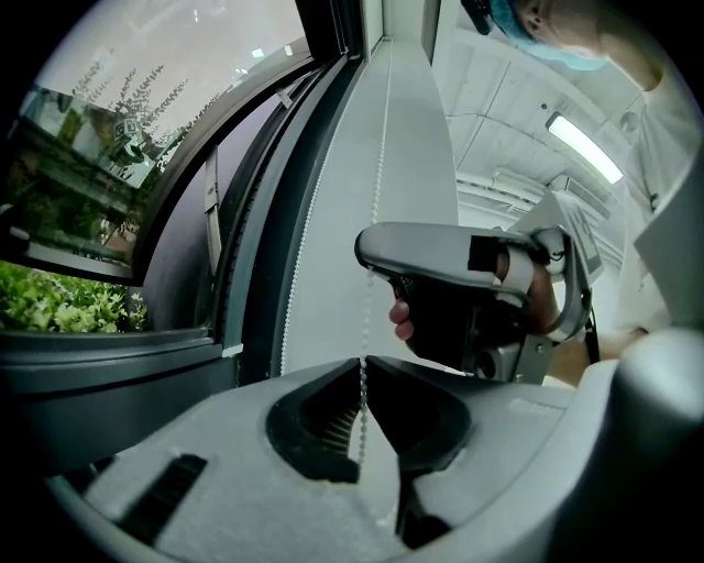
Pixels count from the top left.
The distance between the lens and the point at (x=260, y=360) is 18.9 centimetres.
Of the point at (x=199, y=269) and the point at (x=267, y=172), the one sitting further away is the point at (x=199, y=269).
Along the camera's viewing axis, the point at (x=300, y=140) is 23.6 centimetres out.
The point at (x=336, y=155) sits 26.0 centimetres from the camera.
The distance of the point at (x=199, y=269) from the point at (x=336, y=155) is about 31.5 centimetres.
